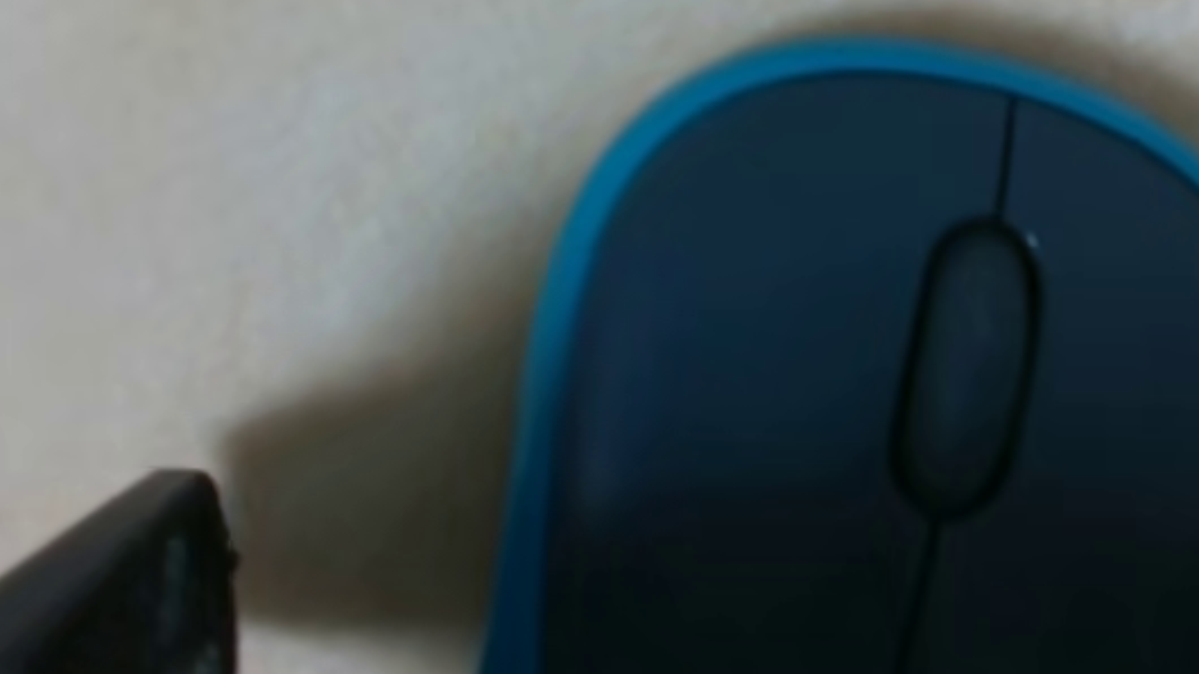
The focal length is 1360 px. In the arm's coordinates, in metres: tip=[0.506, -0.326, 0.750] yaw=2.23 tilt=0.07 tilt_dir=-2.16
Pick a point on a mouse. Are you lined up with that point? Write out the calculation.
Mouse: pixel (903, 417)
Where the gripper would land: (751, 571)
Offset right in the image: about 0.010 m
Offset up in the image: about 0.024 m
Image right, in the arm's axes = (cos(yaw), sin(yaw)) = (cos(2.23), sin(2.23)) = (-0.612, 0.790)
Image up, in the arm's axes = (-sin(yaw), cos(yaw)) = (-0.790, -0.612)
Move = offset right * image right + offset up * image up = 0.010 * (-0.612, 0.790) + 0.024 * (-0.790, -0.612) = (-0.025, -0.007) m
Target = tip + move = (0.506, -0.326) + (-0.025, -0.007) = (0.481, -0.333) m
Distance to move = sqrt((-0.025)^2 + (-0.007)^2) = 0.026 m
Lined up (within 0.02 m)? 0.026 >= 0.02, so no
